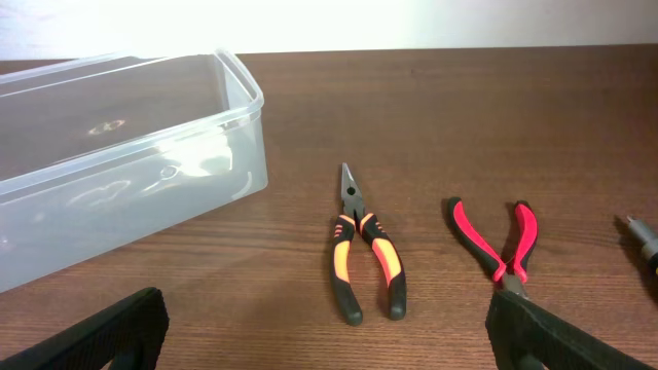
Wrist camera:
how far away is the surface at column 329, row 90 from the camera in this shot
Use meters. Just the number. 0.480
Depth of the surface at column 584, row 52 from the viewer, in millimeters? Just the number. 548
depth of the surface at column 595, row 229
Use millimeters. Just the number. 284
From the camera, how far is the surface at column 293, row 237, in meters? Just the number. 0.290
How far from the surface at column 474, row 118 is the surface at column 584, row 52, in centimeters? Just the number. 30.9
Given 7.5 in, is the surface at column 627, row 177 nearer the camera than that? no
